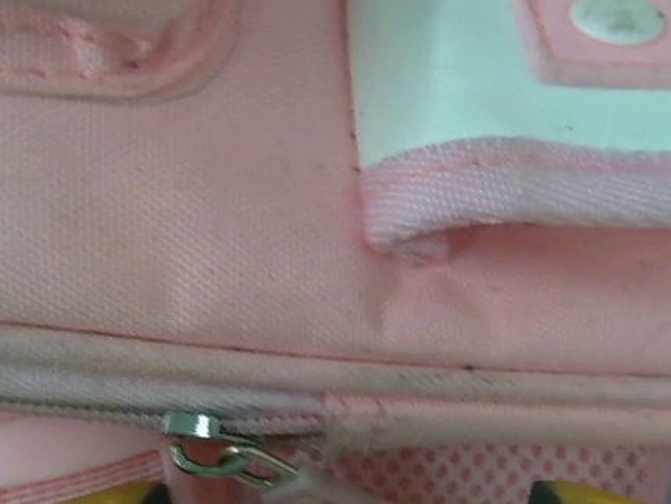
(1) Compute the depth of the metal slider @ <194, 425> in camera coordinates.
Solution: ~4 in
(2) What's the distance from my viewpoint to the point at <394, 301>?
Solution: ~4 in
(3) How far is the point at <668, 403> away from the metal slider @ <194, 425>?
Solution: ~3 in
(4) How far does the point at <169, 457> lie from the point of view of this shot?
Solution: ~4 in
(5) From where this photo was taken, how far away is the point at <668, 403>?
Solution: ~4 in
